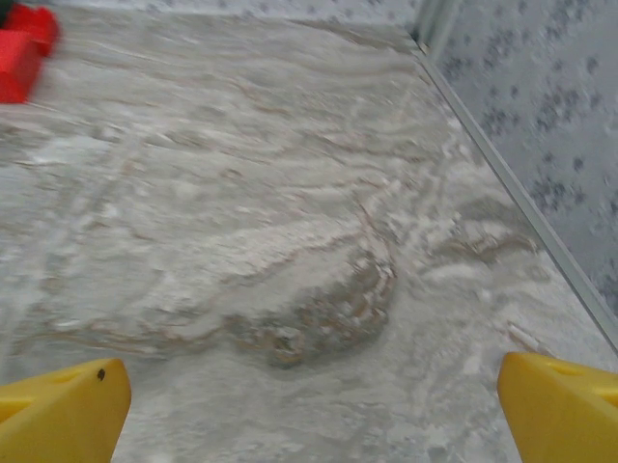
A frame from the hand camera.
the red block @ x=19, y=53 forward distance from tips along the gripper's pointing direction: 0.259 m.
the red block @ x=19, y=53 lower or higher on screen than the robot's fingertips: Higher.
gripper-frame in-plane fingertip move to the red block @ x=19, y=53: Left 0.229 m, then up 0.074 m.
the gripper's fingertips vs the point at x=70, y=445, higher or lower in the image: Higher.
